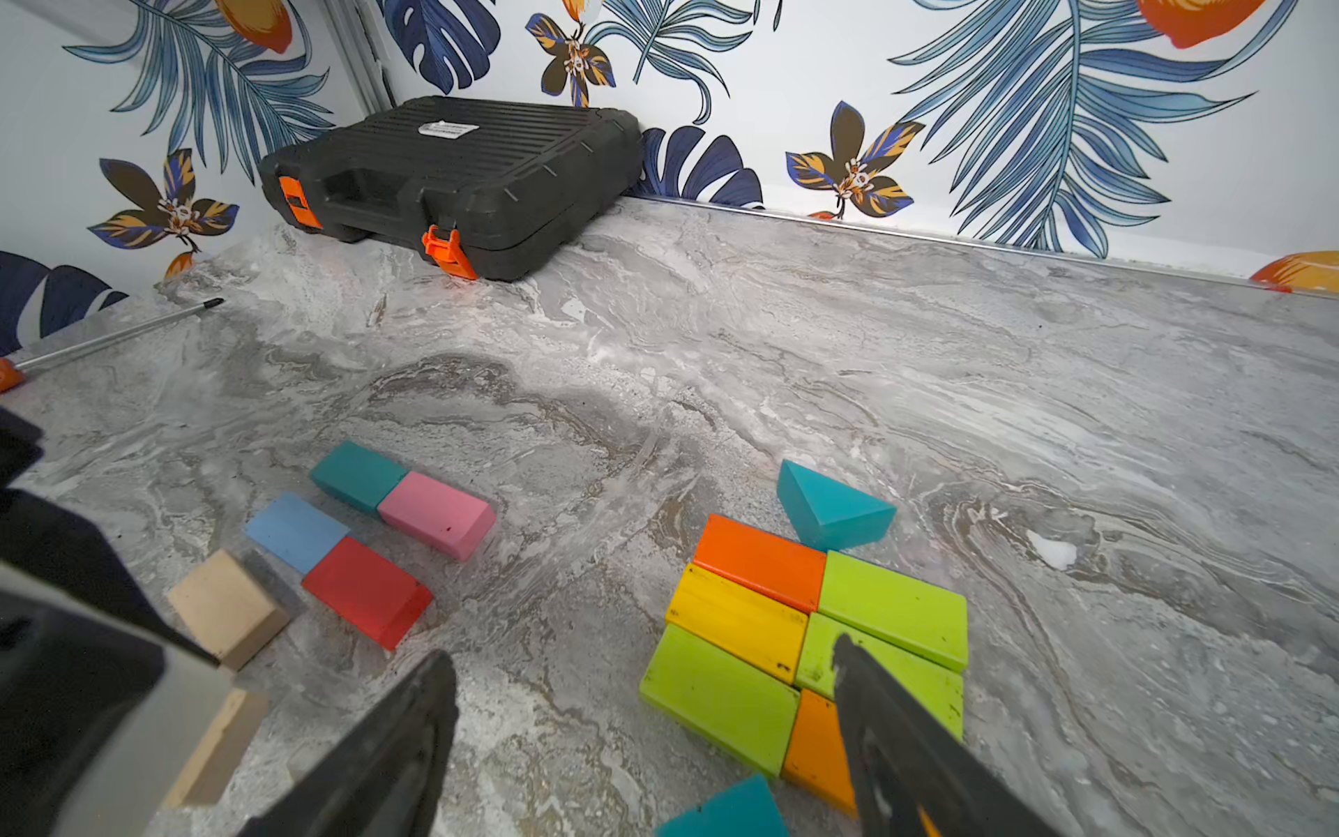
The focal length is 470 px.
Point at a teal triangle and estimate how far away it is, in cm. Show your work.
Location: (834, 508)
Endpoints: (812, 548), (841, 483)
Size in pixels = sqrt((841 - 812)^2 + (548 - 483)^2) = 71 px
Real size ≈ 3.4 cm
Depth = focal length * real size / size in pixels = 470 * 3.4 / 71 = 22.5 cm
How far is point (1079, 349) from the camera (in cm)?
34.6
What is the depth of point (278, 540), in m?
0.256
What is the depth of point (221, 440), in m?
0.332
